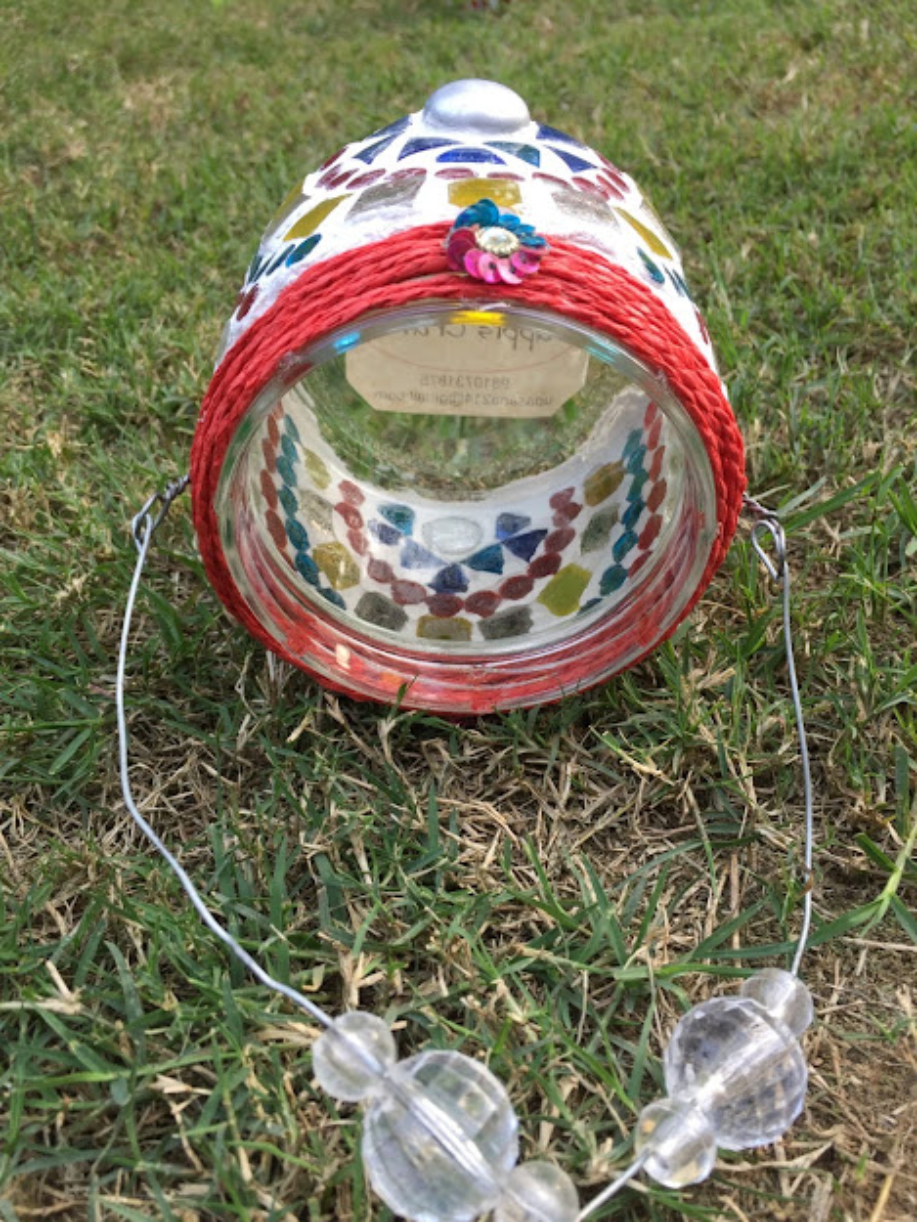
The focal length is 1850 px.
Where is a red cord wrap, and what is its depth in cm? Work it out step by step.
Pixel: (435, 282)
Edges: (212, 384), (693, 345)
Span in the image = √((693 − 212)² + (384 − 345)²) = 483 px
True span ≈ 8.6 cm
Depth = focal length × true span / span in the image = 1850 × 8.6 / 483 = 32.9 cm
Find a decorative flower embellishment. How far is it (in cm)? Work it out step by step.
Pixel: (493, 245)
Edges: (450, 231), (540, 261)
Span in the image = √((540 − 450)² + (261 − 231)²) = 95 px
True span ≈ 1.6 cm
Depth = focal length × true span / span in the image = 1850 × 1.6 / 95 = 31.2 cm
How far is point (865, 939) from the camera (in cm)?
35.5
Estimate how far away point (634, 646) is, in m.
0.396
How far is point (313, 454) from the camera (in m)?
0.427
